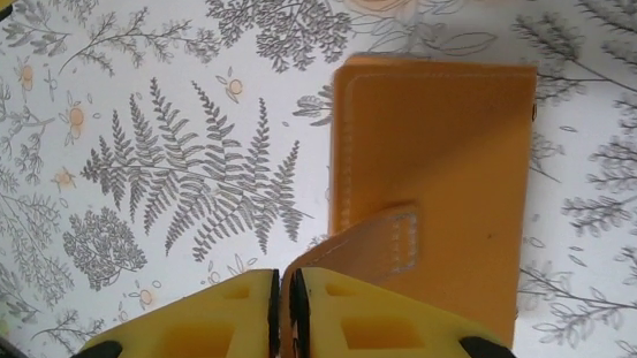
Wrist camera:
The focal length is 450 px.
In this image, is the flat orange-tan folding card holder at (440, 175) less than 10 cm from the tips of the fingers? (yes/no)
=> Yes.
